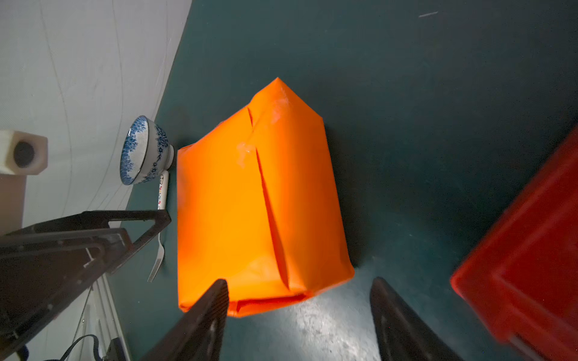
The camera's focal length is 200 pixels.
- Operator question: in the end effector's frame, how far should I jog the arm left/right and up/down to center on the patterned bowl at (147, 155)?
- 241 mm left, then 35 mm down
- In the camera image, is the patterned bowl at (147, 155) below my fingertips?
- no
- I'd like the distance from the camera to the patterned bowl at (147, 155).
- 328 mm
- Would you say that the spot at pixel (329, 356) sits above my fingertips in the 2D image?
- no
